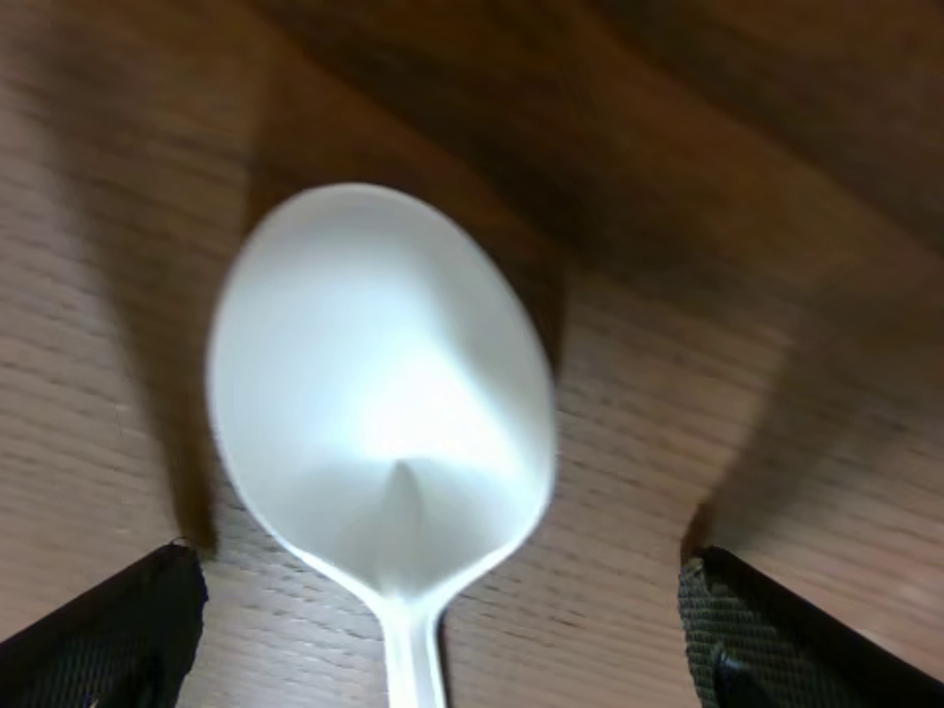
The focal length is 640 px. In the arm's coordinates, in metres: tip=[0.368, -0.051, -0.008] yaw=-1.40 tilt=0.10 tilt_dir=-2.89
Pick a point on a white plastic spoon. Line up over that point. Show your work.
White plastic spoon: pixel (378, 376)
Going straight down, the gripper lands at: (426, 581)
Error right in the picture ≈ -0.006 m
Error up in the picture ≈ 0.039 m
Picture right, in the arm's axes = (cos(yaw), sin(yaw)) = (cos(-1.40), sin(-1.40)) = (0.170, -0.985)
Picture up, in the arm's axes = (-sin(yaw), cos(yaw)) = (0.985, 0.170)
Move = error right × picture right + error up × picture up = -0.006 × (0.170, -0.985) + 0.039 × (0.985, 0.170) = (0.037, 0.013) m
New position = tip + move = (0.368, -0.051) + (0.037, 0.013) = (0.405, -0.038) m
Distance to move = √(0.037² + 0.013²) = 0.039 m
Already lined up (within 0.02 m)? 0.039 ≥ 0.02, so no
